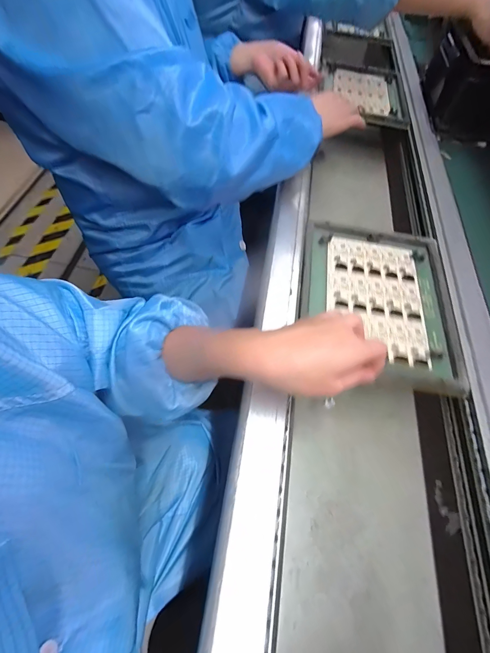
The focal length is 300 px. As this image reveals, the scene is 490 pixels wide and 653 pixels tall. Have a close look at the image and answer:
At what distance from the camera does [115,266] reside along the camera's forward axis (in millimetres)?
598

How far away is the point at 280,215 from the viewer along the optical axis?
0.46 meters

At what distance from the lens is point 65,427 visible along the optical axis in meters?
0.24

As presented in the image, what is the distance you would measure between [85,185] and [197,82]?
0.26 meters

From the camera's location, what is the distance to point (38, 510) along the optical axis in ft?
0.63

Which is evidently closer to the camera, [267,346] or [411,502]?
[267,346]

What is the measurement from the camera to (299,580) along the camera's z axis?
0.33 meters

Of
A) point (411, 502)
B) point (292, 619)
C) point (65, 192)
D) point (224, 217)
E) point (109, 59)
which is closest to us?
point (109, 59)

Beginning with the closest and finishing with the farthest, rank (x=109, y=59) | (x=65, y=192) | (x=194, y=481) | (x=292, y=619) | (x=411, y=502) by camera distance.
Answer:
(x=109, y=59), (x=292, y=619), (x=411, y=502), (x=194, y=481), (x=65, y=192)

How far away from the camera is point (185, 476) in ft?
1.44

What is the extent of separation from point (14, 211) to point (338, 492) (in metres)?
1.80

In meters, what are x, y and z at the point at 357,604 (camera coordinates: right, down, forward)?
(0.123, 0.305, 0.325)

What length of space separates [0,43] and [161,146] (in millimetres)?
165

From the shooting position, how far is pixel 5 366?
177mm

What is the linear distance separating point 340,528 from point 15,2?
0.64m

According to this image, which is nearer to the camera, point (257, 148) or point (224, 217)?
point (257, 148)

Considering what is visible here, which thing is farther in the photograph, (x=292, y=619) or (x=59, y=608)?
(x=292, y=619)

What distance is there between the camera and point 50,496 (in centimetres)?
20.3

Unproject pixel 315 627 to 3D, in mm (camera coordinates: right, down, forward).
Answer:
(74, 316, 311)

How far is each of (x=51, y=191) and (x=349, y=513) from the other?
1.87m

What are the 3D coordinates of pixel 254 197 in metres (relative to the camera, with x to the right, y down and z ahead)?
(0.022, -0.290, 0.668)

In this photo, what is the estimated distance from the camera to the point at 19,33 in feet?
0.93

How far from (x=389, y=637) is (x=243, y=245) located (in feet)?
2.01
